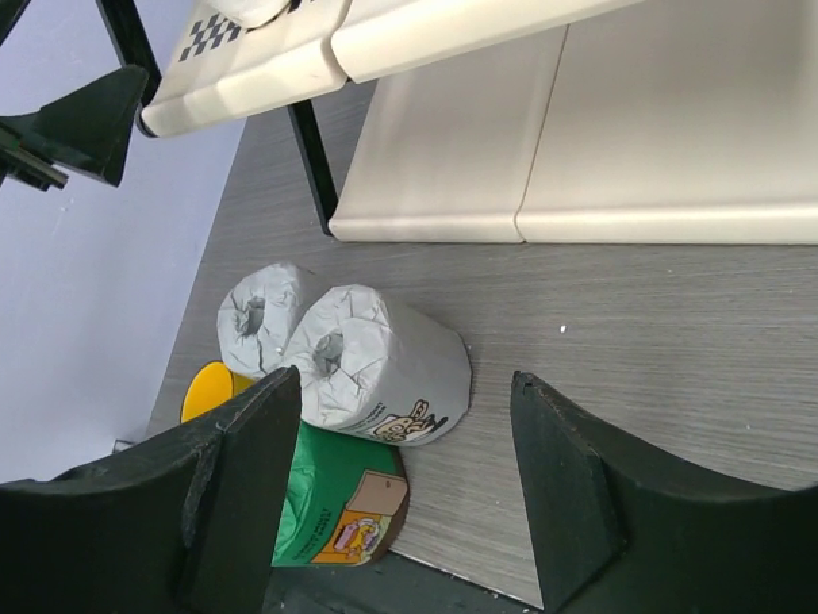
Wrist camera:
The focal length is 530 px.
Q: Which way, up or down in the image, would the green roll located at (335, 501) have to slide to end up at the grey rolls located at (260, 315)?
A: up
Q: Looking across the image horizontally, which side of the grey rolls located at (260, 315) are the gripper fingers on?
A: right
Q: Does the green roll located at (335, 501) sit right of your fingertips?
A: no
